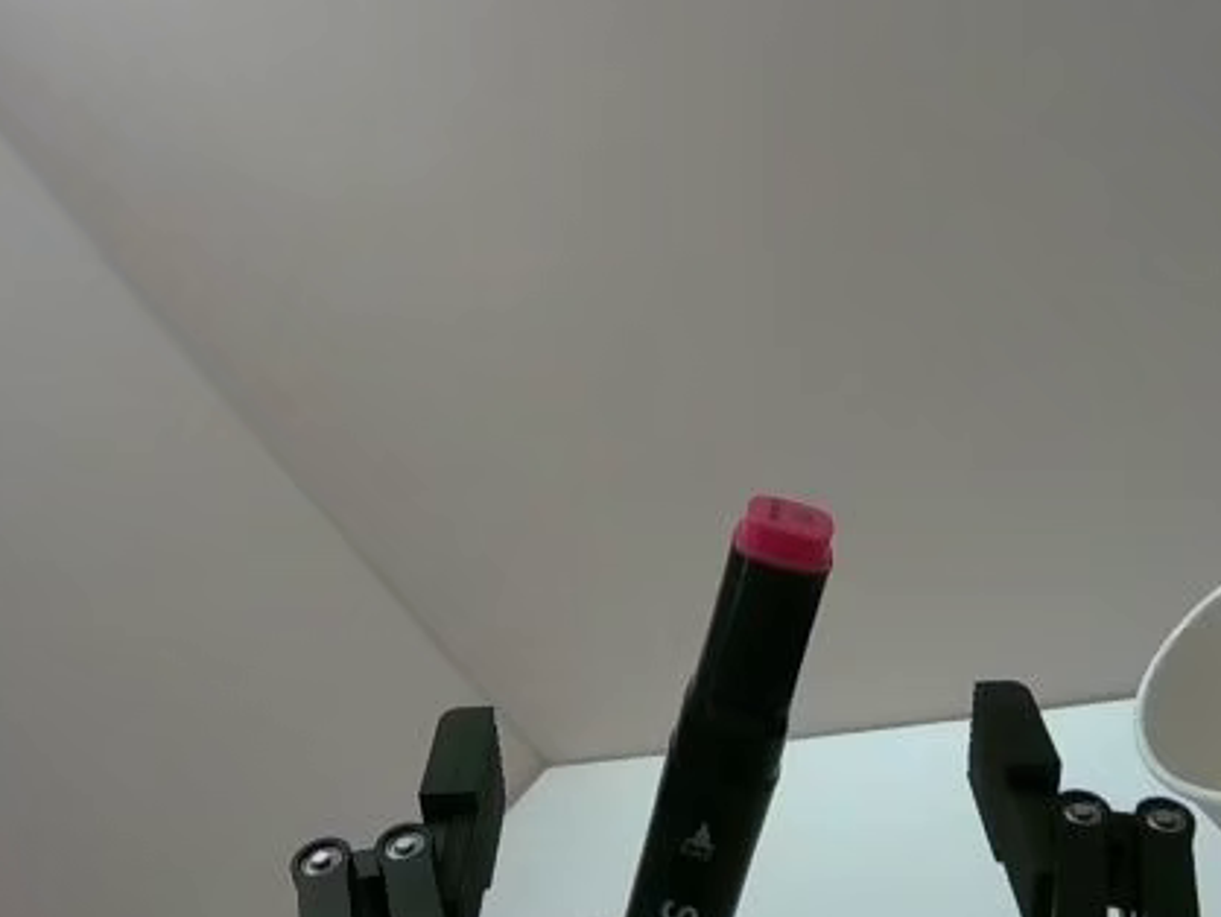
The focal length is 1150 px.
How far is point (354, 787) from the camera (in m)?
0.807
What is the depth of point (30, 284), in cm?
77.3
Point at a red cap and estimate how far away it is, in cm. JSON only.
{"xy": [784, 532], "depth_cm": 15.1}
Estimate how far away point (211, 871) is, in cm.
74.2
